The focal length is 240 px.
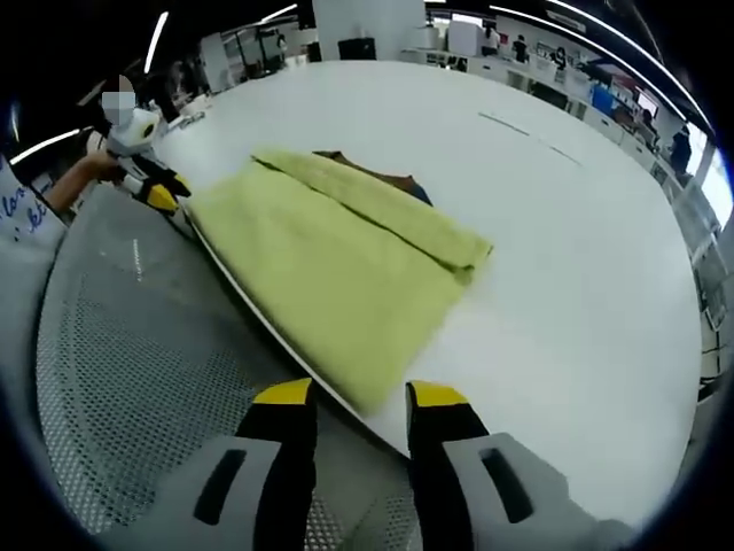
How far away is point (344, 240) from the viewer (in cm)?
21.7

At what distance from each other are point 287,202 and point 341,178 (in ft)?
0.22

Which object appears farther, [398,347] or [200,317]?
[200,317]

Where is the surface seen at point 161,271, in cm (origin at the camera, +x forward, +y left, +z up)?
(23.7, 26.2, 0.7)

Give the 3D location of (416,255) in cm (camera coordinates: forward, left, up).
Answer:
(20.1, -4.6, 1.8)

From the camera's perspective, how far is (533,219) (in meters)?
0.22

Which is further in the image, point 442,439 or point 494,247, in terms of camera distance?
point 494,247

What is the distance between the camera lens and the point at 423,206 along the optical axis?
21.9cm

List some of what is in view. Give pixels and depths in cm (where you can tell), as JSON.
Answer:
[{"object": "garment", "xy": [333, 276], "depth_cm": 19.6}, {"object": "grey perforated metal floor", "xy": [126, 367]}, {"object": "thick band", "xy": [384, 212]}]

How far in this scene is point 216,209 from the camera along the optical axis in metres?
0.26

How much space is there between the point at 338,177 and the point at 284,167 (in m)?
0.09

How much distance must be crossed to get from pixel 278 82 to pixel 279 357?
47.40 inches

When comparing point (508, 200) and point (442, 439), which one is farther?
point (508, 200)

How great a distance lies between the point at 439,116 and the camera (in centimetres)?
39.0

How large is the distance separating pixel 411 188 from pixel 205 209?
0.854 ft

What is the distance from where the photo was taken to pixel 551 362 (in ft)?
0.47

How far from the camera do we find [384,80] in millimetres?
591

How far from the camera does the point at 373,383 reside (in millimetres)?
149
